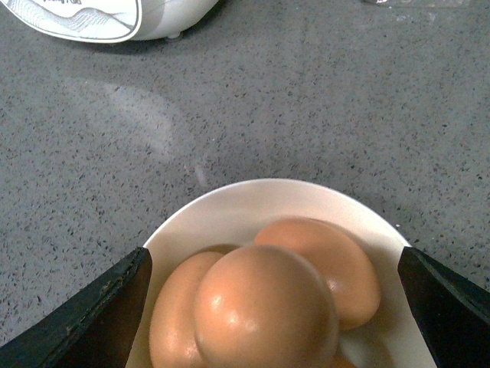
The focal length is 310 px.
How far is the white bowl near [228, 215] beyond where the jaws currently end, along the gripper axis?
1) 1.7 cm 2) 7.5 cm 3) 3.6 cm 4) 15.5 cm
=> 3
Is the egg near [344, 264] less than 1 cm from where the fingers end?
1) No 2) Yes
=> 1
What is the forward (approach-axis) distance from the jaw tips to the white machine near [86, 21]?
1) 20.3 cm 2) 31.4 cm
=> 1
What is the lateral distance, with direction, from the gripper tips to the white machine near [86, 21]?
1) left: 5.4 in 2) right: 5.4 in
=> 1
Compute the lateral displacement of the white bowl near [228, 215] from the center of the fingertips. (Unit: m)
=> Left: 0.016 m
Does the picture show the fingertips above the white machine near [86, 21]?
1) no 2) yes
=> 1
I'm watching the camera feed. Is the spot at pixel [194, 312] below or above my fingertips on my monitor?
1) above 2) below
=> 2
